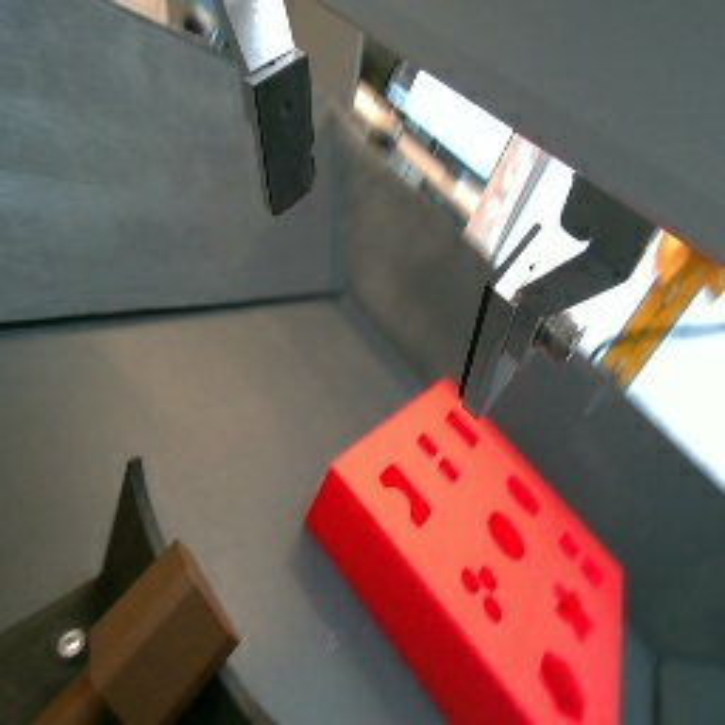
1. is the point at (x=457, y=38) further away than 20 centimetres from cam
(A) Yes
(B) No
(B)
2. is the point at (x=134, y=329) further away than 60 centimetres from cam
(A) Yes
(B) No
(B)
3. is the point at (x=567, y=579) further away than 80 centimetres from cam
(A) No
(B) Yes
(A)
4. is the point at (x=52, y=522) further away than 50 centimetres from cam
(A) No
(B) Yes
(A)
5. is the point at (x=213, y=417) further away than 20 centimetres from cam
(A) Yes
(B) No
(A)
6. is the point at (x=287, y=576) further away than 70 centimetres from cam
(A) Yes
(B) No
(B)
